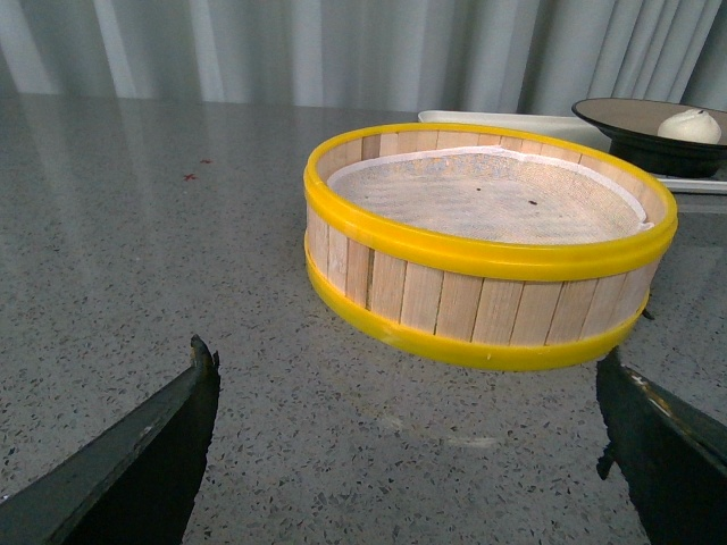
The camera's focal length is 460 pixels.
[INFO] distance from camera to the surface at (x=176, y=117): 63.1 cm.
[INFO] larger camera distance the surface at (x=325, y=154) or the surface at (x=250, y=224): The surface at (x=250, y=224).
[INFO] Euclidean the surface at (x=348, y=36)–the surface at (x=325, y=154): 48.6 cm.
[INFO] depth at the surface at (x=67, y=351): 21.6 cm.
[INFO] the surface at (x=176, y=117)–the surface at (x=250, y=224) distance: 38.5 cm.
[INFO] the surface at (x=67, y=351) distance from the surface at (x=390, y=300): 15.7 cm.
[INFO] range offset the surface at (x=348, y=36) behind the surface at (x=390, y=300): 46.6 cm.
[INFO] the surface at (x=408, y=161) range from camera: 36.4 cm.
